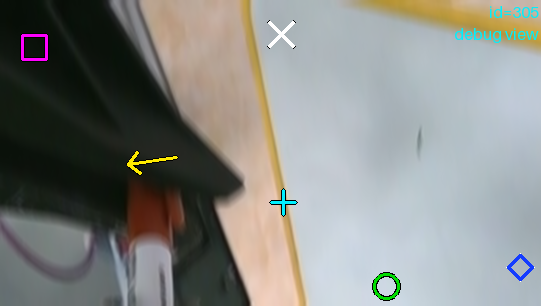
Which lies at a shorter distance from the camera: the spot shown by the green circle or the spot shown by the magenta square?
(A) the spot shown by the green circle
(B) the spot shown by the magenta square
B
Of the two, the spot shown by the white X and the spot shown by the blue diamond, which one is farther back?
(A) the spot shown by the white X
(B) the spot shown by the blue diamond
A
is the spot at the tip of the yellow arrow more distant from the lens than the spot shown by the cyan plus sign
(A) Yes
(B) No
B
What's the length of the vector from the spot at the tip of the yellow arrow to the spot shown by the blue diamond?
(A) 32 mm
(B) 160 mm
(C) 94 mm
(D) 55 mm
B
